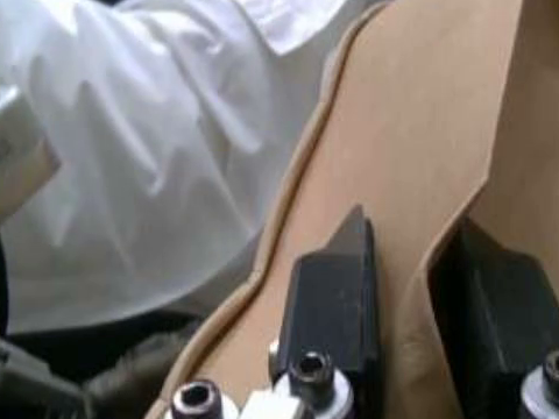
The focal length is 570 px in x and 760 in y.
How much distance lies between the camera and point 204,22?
0.529 meters

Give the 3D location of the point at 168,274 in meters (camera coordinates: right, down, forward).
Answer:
(-0.095, 0.043, 0.508)

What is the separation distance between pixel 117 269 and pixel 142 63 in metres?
0.134

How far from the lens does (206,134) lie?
1.689 ft

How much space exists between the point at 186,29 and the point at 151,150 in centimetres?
9.0

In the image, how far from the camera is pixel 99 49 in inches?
19.80

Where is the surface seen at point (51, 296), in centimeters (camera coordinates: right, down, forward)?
(-18.2, 5.4, 48.5)

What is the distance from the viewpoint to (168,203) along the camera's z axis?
50.3 cm

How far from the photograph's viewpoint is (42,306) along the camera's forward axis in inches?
19.09

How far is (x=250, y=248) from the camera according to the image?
0.536 meters

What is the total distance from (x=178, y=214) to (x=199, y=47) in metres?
0.114

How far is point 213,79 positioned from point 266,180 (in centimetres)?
8.1

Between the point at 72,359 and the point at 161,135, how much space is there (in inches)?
6.61

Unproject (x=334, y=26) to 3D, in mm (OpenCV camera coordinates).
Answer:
(55, -136, 564)

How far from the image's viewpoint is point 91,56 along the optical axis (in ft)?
1.633

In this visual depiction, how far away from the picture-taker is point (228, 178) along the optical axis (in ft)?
1.696

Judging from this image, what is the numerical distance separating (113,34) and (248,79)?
117 mm

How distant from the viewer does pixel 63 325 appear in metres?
0.491
